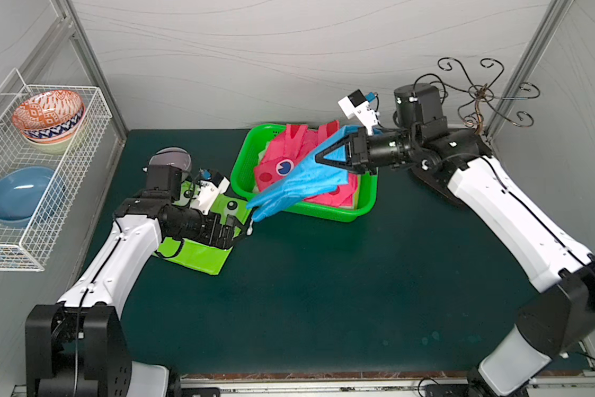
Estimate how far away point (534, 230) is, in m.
0.484
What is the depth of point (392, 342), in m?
0.834
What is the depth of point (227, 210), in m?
1.024
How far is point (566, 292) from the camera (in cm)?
42.7
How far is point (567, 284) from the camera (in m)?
0.434
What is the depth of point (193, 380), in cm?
79.3
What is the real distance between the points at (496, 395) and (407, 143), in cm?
44.1
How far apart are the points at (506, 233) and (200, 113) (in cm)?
94.3
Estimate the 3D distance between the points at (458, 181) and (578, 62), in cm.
62.7
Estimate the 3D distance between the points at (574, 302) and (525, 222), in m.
0.102
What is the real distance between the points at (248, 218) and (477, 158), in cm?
62.2
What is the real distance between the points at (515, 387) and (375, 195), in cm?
47.2
